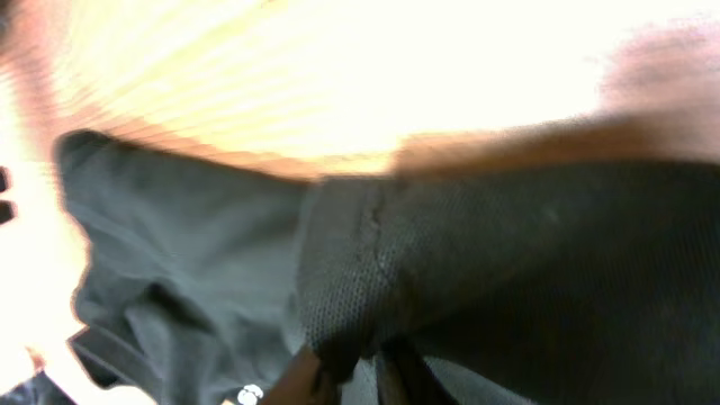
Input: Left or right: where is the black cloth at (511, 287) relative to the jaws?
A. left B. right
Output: B
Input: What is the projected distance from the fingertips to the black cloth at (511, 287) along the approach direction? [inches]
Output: 0.6 inches
